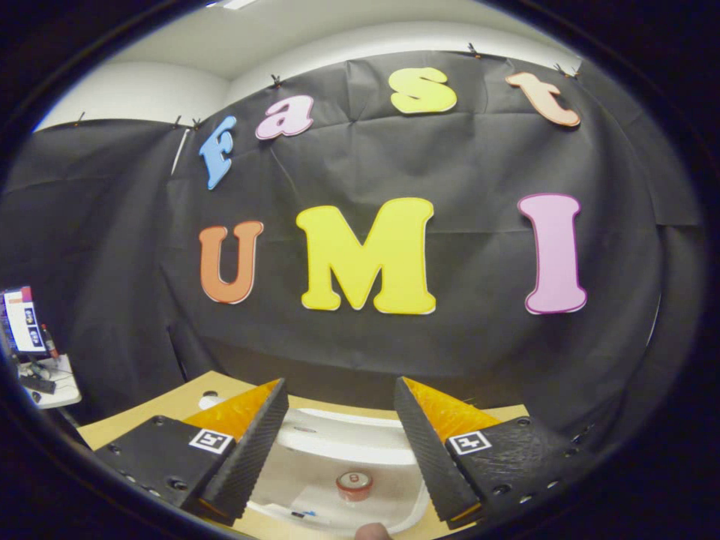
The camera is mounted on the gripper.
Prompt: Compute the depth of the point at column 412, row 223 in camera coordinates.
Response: 52.2 cm

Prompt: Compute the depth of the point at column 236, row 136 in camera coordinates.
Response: 70.0 cm

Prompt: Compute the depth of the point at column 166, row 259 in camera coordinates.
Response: 76.7 cm

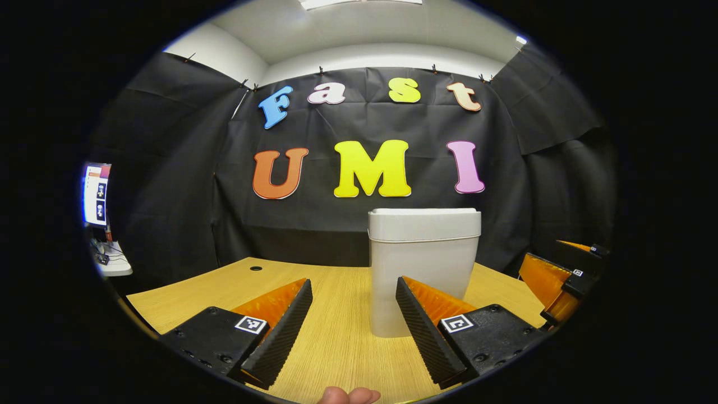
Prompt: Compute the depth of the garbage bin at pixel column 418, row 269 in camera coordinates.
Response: 25.1 cm

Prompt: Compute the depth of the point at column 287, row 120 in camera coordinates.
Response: 88.9 cm

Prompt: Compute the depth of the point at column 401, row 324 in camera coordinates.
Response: 26.1 cm

